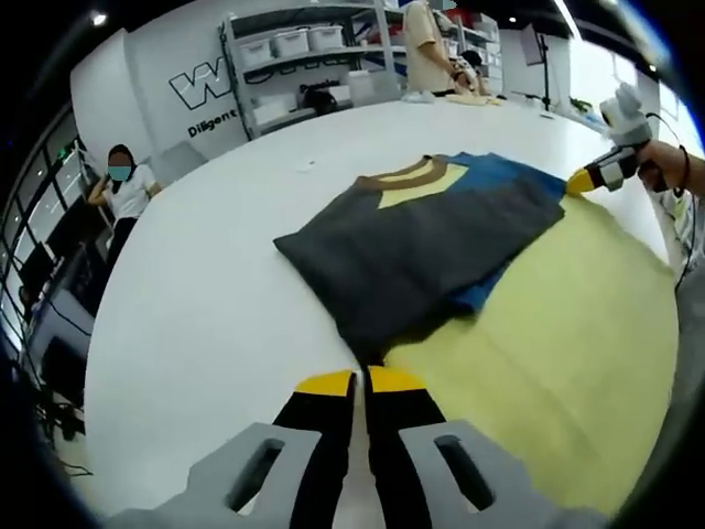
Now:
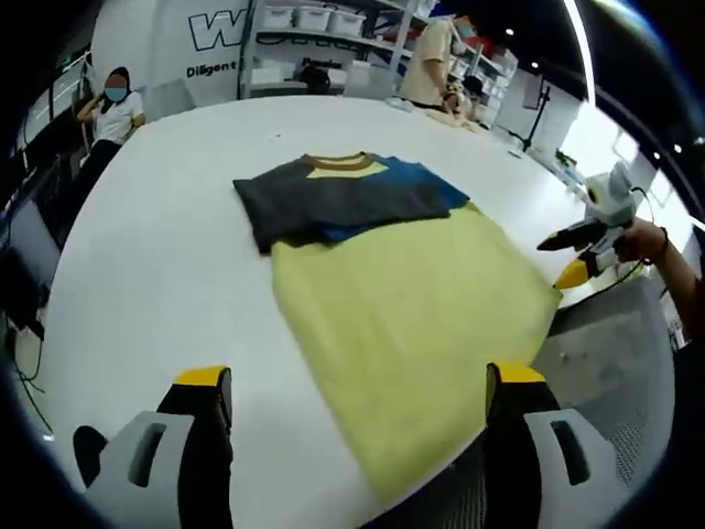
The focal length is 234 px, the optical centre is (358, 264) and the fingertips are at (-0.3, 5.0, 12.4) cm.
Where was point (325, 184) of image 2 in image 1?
[411, 212]
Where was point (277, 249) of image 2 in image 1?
[397, 356]
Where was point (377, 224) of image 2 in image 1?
[510, 257]
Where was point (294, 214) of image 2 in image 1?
[392, 274]
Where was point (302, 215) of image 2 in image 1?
[410, 277]
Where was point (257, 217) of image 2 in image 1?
[339, 299]
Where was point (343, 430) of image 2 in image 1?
out of view
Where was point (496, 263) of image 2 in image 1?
[624, 262]
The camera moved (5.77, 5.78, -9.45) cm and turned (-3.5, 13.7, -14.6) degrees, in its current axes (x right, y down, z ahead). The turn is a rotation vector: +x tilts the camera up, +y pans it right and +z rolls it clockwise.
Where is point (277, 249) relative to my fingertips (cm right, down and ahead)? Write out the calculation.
In image 1: (397, 356)
Lens distortion: small
With the camera's turn undone = (397, 356) rotated by (3.5, -13.7, 14.6) degrees = (319, 340)
Shift in y = 340 - 249 = 91 px
Pixels from centre = 340 - 264 = 76 px
Depth = (focal length * move down - pixels from centre * move ahead) / shift = (234 * 5.78 - 76 * (-9.45)) / 91 = (1352.52 - (-718.2)) / 91 = 2070.72 / 91 = 22.8 cm
Right of the camera: about -8.2 cm
Down from the camera: about -1.5 cm
Offset = (right, down, depth) - fingertips = (-8.2, -1.5, 22.8) - (-0.3, 5.0, 12.4) = (-7.9, -6.5, 10.4) cm
Between the fingers? no
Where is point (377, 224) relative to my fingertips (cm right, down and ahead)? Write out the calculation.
In image 1: (510, 257)
Lens distortion: too large to triangulate
Estimated depth: about 28.3 cm
Right of the camera = (x - centre x) * depth / focal length = (377 - 358) * 28.3 / 234 = 2.3 cm
Down from the camera = (y - centre y) * depth / focal length = (224 - 264) * 28.3 / 234 = -4.8 cm
Offset = (right, down, depth) - fingertips = (2.3, -4.8, 28.3) - (-0.3, 5.0, 12.4) = (2.6, -9.8, 15.9) cm
Between the fingers? no
